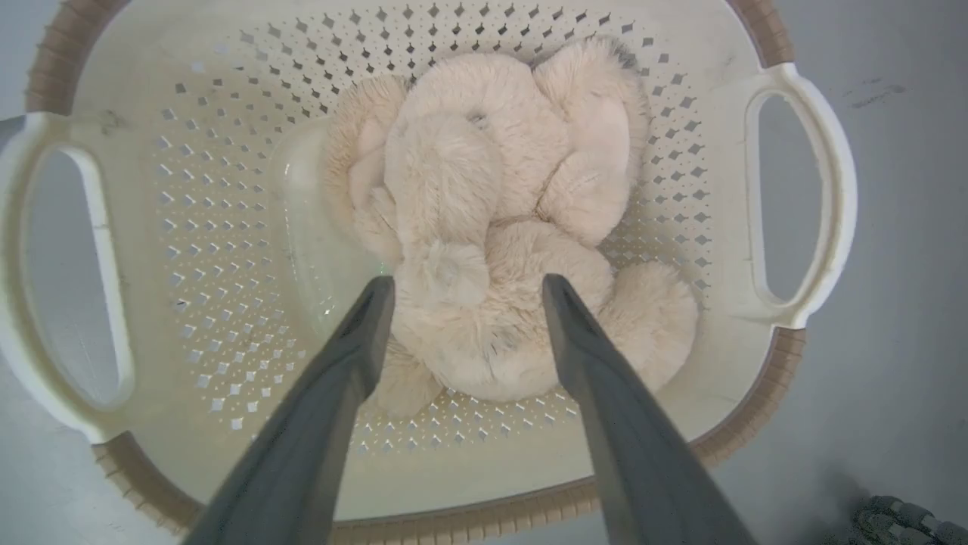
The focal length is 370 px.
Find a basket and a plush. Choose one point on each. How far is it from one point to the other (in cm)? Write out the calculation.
Basket: at (183, 93), depth: about 16.8 cm
Plush: at (482, 161), depth: about 17.8 cm
Difference across the image: about 14.3 cm
Depth difference = 17.8 - 16.8 = 1.0 cm
Distance = sqrt(difference across the image^2 + depth difference^2) = sqrt(14.3^2 + 1.0^2) = 14.3 cm
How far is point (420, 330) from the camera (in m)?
0.195
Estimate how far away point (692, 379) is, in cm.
19.0
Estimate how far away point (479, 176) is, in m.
0.175
